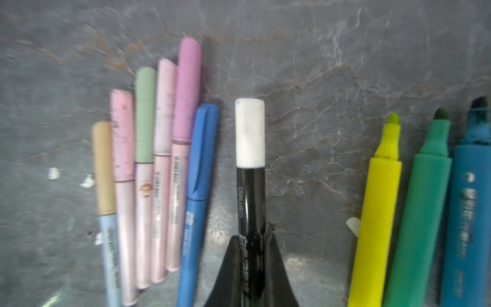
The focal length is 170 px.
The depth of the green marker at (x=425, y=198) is 10 centimetres.
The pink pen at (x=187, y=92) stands 2 centimetres high.
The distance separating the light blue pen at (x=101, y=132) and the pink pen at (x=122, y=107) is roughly 2 centimetres.
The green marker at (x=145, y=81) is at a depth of 11 centimetres.
